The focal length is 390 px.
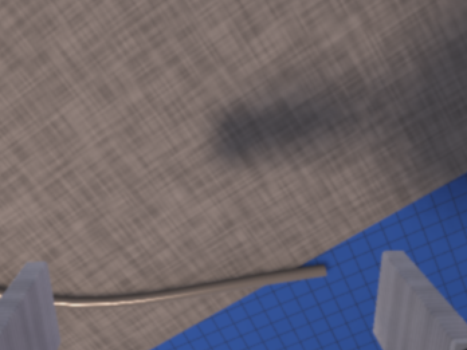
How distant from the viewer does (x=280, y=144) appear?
211 millimetres

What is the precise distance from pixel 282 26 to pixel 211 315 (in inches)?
6.83

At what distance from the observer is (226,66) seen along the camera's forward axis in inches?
7.67

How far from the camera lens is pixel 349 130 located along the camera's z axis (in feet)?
0.693

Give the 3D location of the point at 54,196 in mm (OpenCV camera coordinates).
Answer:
(-99, 12, 214)

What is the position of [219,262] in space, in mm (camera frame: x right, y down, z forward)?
(-9, 50, 235)

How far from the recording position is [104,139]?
204 millimetres

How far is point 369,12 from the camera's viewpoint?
0.625ft

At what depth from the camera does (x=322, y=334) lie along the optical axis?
258mm

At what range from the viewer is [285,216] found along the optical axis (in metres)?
0.227

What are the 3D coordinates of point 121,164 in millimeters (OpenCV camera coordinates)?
(-61, -6, 210)

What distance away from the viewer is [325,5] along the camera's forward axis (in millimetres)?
188

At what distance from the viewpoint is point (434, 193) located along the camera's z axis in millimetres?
228
